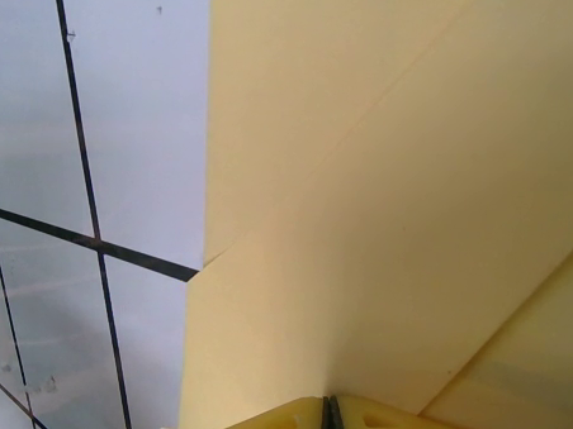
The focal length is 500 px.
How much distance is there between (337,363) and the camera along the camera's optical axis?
0.291ft

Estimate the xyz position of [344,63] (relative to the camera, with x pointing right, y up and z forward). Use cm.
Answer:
(0.9, 2.3, 7.6)

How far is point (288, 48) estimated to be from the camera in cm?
8.3

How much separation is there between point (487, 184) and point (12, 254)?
0.200 meters

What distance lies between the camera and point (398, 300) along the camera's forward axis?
7.7 centimetres

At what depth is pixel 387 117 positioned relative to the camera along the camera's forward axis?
0.236 ft

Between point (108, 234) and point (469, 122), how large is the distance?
0.357 feet

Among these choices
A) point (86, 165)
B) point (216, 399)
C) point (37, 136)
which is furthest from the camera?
point (37, 136)

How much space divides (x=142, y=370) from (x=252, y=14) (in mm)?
105

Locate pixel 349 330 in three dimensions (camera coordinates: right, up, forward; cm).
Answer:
(1.1, -2.0, 8.5)

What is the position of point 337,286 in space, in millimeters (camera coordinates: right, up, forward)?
(9, -12, 85)

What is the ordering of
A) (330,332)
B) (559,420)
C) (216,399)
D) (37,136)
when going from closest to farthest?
(559,420) < (330,332) < (216,399) < (37,136)

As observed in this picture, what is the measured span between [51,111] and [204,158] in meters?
0.073

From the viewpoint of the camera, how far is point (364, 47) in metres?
0.073

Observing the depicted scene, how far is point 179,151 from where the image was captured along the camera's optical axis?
0.362ft

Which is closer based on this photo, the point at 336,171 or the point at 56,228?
the point at 336,171

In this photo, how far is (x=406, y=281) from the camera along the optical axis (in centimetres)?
7.5

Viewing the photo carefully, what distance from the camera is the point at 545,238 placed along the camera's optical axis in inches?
2.33

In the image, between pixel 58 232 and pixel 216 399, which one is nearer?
pixel 216 399

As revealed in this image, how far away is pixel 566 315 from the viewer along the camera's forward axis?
59 mm

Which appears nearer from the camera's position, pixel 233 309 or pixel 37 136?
pixel 233 309

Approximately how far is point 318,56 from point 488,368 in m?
0.053
